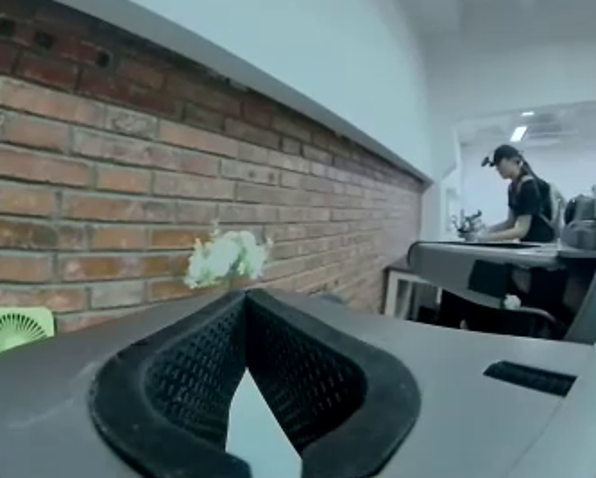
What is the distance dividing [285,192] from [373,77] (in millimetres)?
729

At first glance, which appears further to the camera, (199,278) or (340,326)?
(199,278)

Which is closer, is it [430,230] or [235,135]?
[235,135]

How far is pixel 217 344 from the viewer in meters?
0.098

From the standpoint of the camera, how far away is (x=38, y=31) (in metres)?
0.234

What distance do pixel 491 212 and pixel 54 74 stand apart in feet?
17.876

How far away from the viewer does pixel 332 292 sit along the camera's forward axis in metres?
1.220

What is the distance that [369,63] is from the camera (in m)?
1.059

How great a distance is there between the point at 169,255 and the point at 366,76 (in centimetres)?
103.4

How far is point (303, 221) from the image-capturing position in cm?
98.2

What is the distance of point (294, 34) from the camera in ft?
1.959

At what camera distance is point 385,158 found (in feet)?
5.428

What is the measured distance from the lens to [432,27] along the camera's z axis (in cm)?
227.9

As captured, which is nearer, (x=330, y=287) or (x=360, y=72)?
(x=360, y=72)

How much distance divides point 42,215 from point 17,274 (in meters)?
0.111

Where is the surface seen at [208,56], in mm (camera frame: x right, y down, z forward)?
(-178, -375, 455)

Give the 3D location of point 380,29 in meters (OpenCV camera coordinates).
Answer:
(0.513, -1.098, 1.204)

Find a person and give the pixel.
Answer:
(523, 203)
